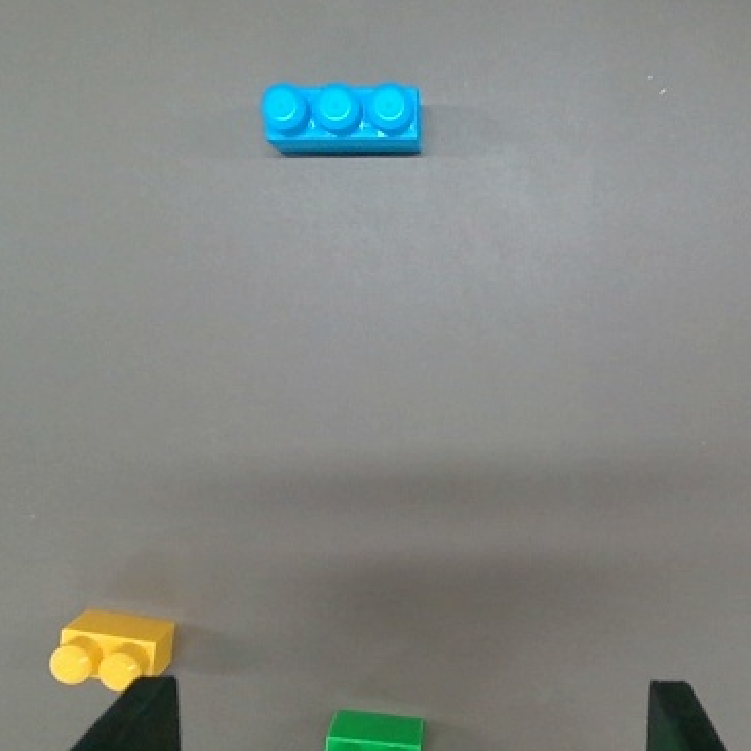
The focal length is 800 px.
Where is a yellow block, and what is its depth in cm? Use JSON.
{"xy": [107, 645], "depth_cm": 51.8}
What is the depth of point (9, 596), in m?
0.556
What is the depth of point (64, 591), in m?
0.556
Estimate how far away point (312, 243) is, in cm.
53.1
